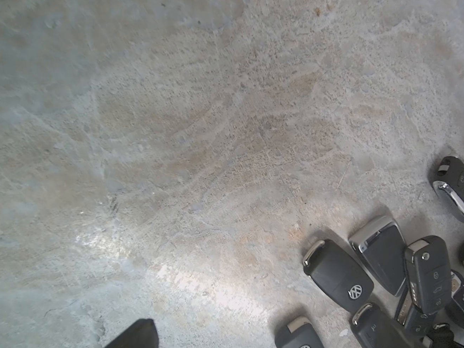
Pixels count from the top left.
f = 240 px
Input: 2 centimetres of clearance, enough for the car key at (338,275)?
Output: Nope.
